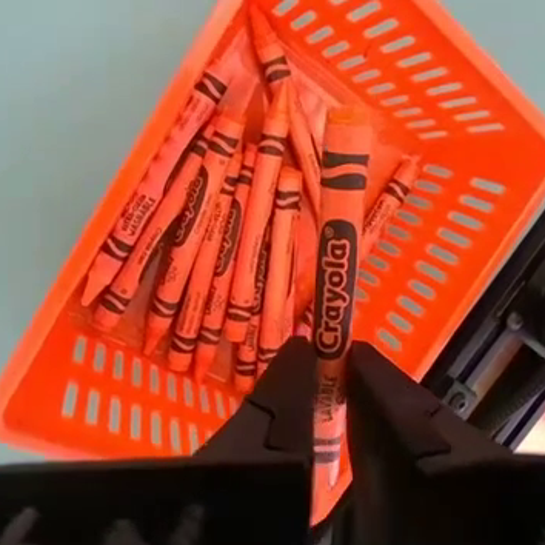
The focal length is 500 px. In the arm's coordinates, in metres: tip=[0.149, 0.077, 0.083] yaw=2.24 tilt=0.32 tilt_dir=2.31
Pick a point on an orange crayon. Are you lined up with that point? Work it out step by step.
Orange crayon: pixel (331, 285)
Spot straight below the gripper: (243, 262)
Error right in the picture ≈ -0.005 m, after correcting for the viewing angle (in raw pixels, the point is right of the landing spot)
Error up in the picture ≈ 0.022 m, after correcting for the viewing angle (in raw pixels, the point is below the landing spot)
Picture right, in the arm's axes = (cos(yaw), sin(yaw)) = (cos(2.24), sin(2.24)) = (-0.620, 0.784)
Picture up, in the arm's axes = (-sin(yaw), cos(yaw)) = (-0.784, -0.620)
Move = error right × picture right + error up × picture up = -0.005 × (-0.620, 0.784) + 0.022 × (-0.784, -0.620) = (-0.014, -0.018) m
New position = tip + move = (0.149, 0.077) + (-0.014, -0.018) = (0.135, 0.059) m
Length of the move = √((-0.014)² + (-0.018)²) = 0.023 m
Lined up (within 0.02 m)? 0.023 ≥ 0.02, so no
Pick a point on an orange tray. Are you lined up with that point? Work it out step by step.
Orange tray: pixel (462, 139)
Spot straight below the gripper: (243, 262)
Error right in the picture ≈ 0.077 m
Error up in the picture ≈ 0.042 m
Picture right, in the arm's axes = (cos(yaw), sin(yaw)) = (cos(2.24), sin(2.24)) = (-0.620, 0.784)
Picture up, in the arm's axes = (-sin(yaw), cos(yaw)) = (-0.784, -0.620)
Move = error right × picture right + error up × picture up = 0.077 × (-0.620, 0.784) + 0.042 × (-0.784, -0.620) = (-0.081, 0.034) m
New position = tip + move = (0.149, 0.077) + (-0.081, 0.034) = (0.068, 0.111) m
Length of the move = √((-0.081)² + 0.034²) = 0.088 m
Lined up (within 0.02 m)? 0.088 ≥ 0.02, so no
